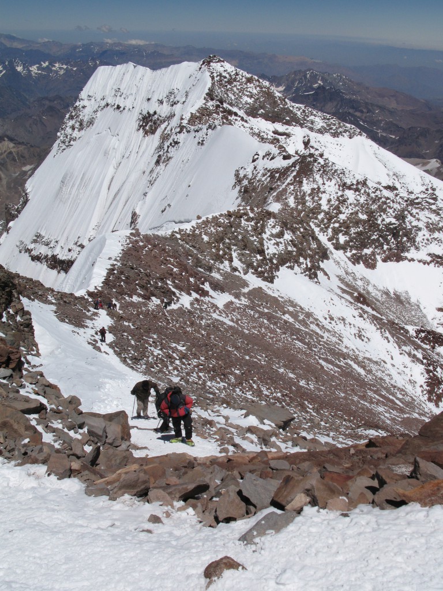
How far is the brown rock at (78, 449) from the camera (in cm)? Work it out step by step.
Edge pixels: (74, 438), (81, 457)
Physical size ≈ 33.8 cm
Size in the image = √((81 − 74)² + (457 − 438)²) = 20 px
Focal length ≈ 430 px
Distance from the camera = focal length × physical size ÷ size in the image = 430 × 33.8 ÷ 20 = 726.7 cm
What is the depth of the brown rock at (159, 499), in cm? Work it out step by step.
Edge pixels: (147, 497), (173, 502)
Physical size ≈ 36.8 cm
Size in the image = √((173 − 147)² + (502 − 497)²) = 26 px
Distance from the camera = focal length × physical size ÷ size in the image = 430 × 36.8 ÷ 26 = 608.6 cm
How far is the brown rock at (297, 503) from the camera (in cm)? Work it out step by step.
Edge pixels: (286, 511), (304, 493)
Physical size ≈ 30.5 cm
Size in the image = √((304 − 286)² + (511 − 493)²) = 25 px
Distance from the camera = focal length × physical size ÷ size in the image = 430 × 30.5 ÷ 25 = 524.6 cm
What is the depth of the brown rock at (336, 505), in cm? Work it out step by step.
Edge pixels: (326, 505), (348, 505)
Physical size ≈ 26.9 cm
Size in the image = 348 − 326 = 22 px
Distance from the camera = focal length × physical size ÷ size in the image = 430 × 26.9 ÷ 22 = 525.8 cm
